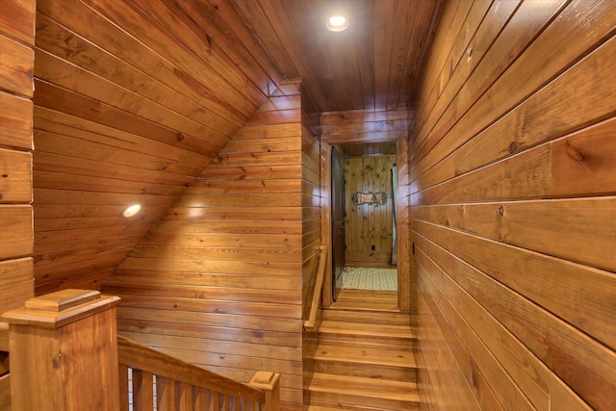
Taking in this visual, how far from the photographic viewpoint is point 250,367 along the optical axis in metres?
2.39

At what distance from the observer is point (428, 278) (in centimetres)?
187

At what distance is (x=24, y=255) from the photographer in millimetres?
735

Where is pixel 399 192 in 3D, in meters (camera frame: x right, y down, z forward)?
(1.00, -0.14, 3.01)

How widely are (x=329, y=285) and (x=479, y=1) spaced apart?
9.07 feet

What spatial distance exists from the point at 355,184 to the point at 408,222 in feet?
9.81

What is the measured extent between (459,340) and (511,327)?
51cm

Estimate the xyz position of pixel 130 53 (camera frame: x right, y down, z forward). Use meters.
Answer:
(-0.82, -0.70, 1.28)

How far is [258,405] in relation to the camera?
4.93ft

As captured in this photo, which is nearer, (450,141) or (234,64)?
(450,141)

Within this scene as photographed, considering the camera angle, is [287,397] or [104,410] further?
[287,397]

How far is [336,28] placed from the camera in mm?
1623

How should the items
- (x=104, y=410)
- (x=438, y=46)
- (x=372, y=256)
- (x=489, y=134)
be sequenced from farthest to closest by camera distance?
(x=372, y=256) → (x=438, y=46) → (x=489, y=134) → (x=104, y=410)

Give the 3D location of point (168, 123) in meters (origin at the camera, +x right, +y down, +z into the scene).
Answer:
(-0.87, -0.51, 1.74)

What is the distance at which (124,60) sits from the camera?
1.28m

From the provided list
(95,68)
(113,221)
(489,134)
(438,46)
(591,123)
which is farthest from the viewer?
(113,221)

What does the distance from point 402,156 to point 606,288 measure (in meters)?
2.64

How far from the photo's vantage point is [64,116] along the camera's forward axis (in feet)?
4.25

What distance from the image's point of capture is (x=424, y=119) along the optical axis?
1970 millimetres

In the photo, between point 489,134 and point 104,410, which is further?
point 489,134

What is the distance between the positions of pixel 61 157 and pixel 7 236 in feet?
3.19

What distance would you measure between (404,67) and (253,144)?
1349mm

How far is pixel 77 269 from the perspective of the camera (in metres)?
2.26
